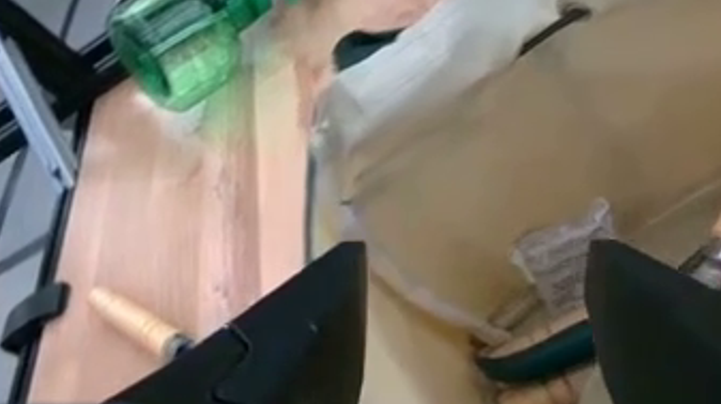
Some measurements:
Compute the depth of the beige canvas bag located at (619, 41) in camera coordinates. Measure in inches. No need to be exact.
around 8 in

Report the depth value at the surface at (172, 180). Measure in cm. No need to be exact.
around 50 cm

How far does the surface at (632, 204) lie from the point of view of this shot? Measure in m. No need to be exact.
around 0.25 m

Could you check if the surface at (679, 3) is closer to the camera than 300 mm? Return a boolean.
true

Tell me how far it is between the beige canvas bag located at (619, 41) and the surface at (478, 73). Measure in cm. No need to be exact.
around 5 cm

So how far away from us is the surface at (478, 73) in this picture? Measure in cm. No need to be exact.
around 20 cm

